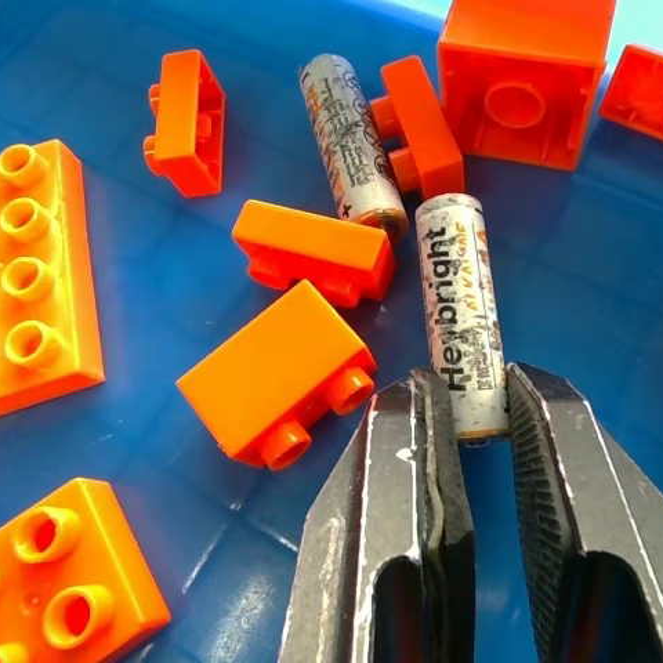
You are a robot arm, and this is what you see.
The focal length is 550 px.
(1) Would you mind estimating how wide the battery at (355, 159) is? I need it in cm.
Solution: approx. 1.3 cm
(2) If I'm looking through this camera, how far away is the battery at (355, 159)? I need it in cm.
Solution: approx. 11.5 cm
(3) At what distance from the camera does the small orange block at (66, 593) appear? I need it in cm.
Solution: approx. 8.8 cm
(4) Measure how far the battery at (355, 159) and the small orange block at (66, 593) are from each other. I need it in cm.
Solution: approx. 9.5 cm
